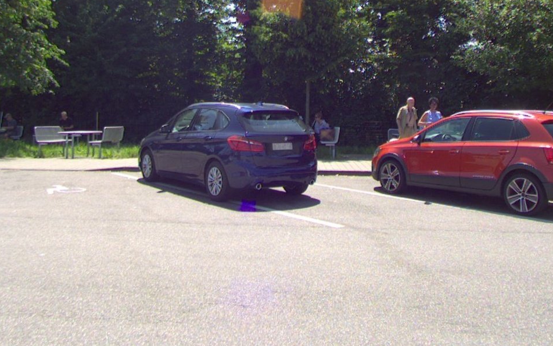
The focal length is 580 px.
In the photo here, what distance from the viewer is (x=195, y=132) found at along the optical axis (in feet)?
31.6

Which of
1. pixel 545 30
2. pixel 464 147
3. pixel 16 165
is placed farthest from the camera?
pixel 545 30

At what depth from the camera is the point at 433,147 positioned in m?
9.81

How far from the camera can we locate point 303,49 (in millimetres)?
17216

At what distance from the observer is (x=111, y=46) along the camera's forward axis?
97.4 feet

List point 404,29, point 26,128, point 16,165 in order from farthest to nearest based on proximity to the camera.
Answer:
point 26,128, point 404,29, point 16,165

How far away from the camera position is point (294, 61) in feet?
60.3

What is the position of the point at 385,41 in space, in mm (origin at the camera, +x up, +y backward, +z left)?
(6804, -30846, -5856)

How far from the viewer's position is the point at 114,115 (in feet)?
99.1

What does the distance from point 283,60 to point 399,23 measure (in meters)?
7.94

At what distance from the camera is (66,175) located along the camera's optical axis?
480 inches

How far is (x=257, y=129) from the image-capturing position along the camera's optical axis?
8984mm

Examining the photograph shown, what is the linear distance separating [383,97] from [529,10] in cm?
814

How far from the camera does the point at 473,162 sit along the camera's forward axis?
925 centimetres

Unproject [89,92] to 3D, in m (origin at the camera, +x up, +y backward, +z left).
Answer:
(3.80, -27.84, 9.25)

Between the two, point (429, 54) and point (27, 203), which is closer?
point (27, 203)

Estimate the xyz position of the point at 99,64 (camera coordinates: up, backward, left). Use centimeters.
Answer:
(475, -2554, 810)

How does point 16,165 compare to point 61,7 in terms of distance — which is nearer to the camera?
point 16,165

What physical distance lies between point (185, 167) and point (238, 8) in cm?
1911

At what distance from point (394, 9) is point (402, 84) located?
14.1ft

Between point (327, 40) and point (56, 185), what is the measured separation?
9766 mm

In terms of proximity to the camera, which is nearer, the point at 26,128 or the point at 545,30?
the point at 545,30

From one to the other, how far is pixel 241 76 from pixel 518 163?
780 inches
